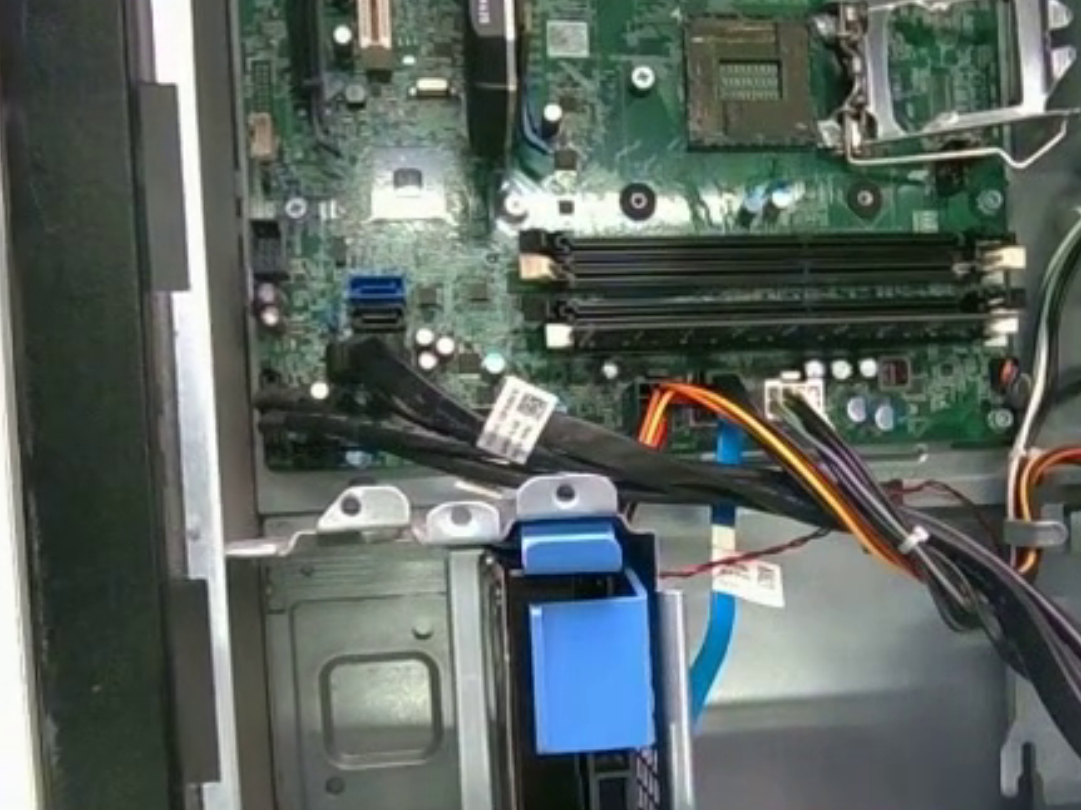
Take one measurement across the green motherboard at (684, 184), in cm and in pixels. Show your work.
Real size ≈ 24.3 cm
Opposite edges: (249, 184), (1004, 184)
Size in the image = 1004 - 249 = 755 px
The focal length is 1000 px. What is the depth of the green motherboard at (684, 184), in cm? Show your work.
Distance = focal length * real size / size in the image = 1000 * 24.3 / 755 = 32.2 cm
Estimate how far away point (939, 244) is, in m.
0.321
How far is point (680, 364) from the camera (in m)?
0.312
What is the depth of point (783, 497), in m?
0.269
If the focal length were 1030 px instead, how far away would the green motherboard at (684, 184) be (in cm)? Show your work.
Distance = focal length * real size / size in the image = 1030 * 24.3 / 755 = 33.2 cm
